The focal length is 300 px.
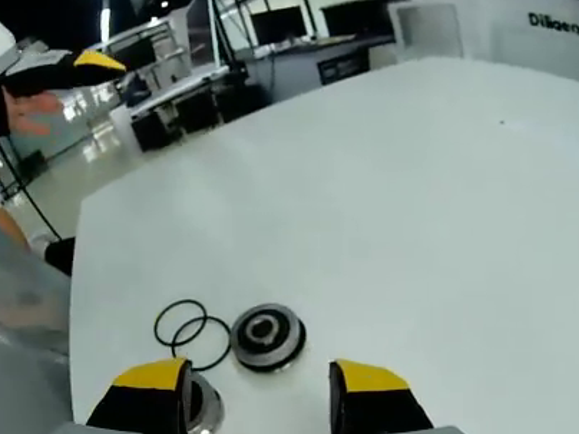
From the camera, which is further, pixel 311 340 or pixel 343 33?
pixel 343 33

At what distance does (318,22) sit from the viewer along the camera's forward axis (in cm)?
349.4

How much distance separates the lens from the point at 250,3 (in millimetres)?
4121

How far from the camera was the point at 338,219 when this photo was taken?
265 mm

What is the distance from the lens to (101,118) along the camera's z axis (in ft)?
13.967

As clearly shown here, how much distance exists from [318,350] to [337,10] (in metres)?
3.718

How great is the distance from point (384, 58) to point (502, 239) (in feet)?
7.123

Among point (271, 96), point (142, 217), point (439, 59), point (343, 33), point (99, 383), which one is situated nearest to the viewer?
point (99, 383)

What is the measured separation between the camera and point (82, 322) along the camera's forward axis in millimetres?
217

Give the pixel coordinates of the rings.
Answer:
[192, 331]

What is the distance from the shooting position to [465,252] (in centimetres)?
19.6

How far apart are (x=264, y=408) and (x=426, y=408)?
8.5 cm

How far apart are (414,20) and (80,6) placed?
4.341 meters

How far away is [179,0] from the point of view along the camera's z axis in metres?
4.049

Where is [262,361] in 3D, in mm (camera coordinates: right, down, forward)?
(-13, 78, 149)

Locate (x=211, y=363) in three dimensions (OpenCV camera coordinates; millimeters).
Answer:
(-47, 92, 170)

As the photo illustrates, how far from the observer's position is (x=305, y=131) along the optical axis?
477mm

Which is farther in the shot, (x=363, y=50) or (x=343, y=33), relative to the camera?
(x=343, y=33)
